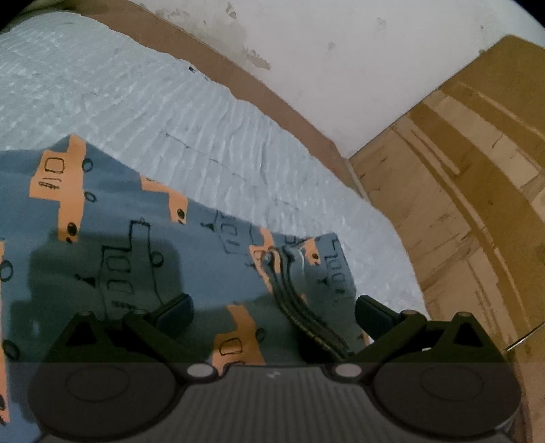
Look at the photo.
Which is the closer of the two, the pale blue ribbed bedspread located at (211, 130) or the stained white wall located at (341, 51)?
The nearer one is the pale blue ribbed bedspread.
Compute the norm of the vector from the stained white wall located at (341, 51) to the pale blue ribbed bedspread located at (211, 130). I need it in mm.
About 1138 mm.
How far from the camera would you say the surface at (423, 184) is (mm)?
Approximately 996 mm.
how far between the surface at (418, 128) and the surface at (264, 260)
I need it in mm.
My estimate is 1349 mm.
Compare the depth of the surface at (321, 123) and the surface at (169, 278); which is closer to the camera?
The surface at (169, 278) is nearer.
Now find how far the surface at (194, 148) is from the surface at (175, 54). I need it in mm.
Somewhere around 583 mm.
